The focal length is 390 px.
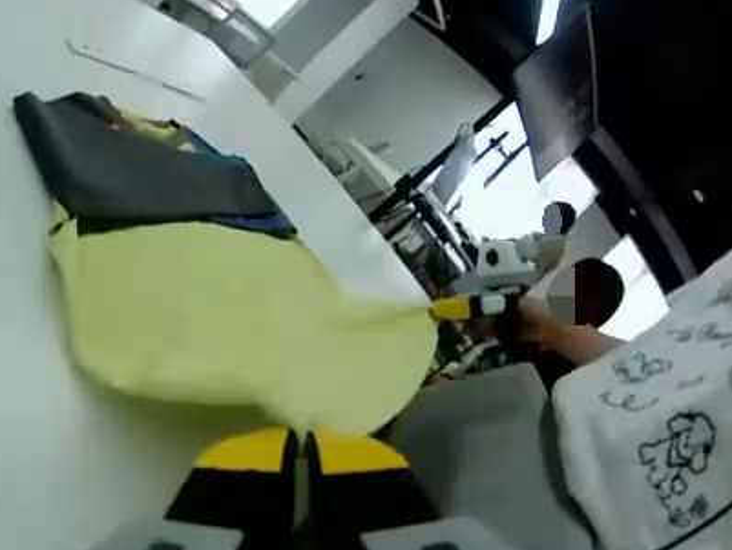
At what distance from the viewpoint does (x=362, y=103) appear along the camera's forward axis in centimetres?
517.5

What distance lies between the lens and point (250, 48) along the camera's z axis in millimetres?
2487

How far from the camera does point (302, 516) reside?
0.222 metres

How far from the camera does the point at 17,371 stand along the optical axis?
0.125 m

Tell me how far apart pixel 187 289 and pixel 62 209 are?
10.9cm

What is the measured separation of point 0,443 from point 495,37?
5.216 metres

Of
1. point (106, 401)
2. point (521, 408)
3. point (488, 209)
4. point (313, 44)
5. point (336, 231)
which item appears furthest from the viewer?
point (488, 209)

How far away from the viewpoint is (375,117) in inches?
203.48

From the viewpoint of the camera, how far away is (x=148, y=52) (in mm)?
545

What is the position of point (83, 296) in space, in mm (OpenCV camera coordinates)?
(-165, 14, 182)

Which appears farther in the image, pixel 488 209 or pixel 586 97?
pixel 488 209

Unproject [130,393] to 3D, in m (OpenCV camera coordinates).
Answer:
(-0.126, 0.067, 0.175)

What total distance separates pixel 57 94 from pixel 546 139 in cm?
127.8

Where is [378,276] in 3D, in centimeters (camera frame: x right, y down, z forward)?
(2.5, 0.3, 74.7)

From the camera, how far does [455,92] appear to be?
4916 mm

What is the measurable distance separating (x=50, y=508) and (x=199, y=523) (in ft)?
0.396

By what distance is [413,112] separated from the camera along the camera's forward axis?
5063 mm

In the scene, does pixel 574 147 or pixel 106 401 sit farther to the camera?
pixel 574 147

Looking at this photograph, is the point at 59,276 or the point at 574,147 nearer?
the point at 59,276

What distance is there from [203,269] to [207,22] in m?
3.194

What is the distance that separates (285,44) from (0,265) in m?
5.048

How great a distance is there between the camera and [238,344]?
249 millimetres

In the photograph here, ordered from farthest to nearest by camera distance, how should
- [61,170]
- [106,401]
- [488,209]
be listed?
[488,209] > [61,170] > [106,401]
